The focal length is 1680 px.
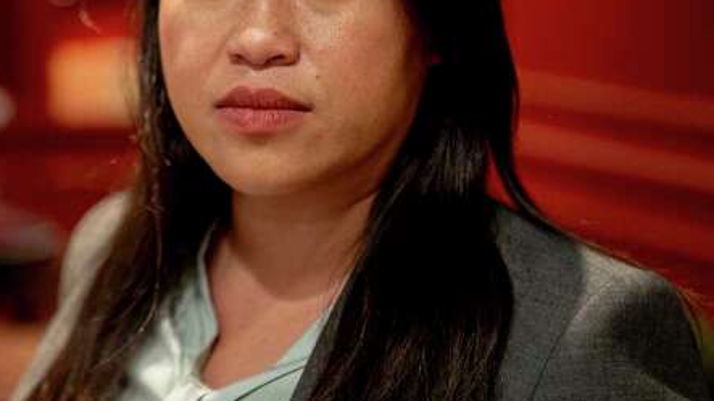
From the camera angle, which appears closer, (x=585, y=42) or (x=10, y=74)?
(x=585, y=42)

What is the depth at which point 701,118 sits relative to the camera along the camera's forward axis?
4965 millimetres

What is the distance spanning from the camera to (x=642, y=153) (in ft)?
17.2

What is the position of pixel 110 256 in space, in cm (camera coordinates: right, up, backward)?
(-24, -5, -160)

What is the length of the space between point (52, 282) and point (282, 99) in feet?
10.4

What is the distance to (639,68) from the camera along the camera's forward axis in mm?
4934

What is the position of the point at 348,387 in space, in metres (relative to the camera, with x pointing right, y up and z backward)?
(-0.01, -0.14, -1.26)

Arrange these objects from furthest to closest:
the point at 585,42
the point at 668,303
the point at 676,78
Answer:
1. the point at 676,78
2. the point at 585,42
3. the point at 668,303

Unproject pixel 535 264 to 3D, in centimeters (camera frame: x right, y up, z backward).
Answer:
(13, -5, -127)

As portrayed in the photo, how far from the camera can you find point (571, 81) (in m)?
4.96

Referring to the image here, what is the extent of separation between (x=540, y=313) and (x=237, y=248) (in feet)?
1.23

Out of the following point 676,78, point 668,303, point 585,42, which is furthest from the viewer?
point 676,78

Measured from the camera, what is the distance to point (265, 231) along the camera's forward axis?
144 cm

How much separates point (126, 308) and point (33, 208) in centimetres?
481

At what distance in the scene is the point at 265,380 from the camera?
134cm

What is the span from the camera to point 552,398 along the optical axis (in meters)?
1.18

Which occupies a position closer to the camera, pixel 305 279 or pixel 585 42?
pixel 305 279

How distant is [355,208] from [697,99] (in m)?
3.74

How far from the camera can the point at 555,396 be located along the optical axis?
1.18m

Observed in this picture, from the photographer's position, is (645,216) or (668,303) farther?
(645,216)

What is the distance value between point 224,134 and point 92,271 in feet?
1.25

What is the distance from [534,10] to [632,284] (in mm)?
1393

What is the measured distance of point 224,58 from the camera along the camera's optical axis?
4.28 feet
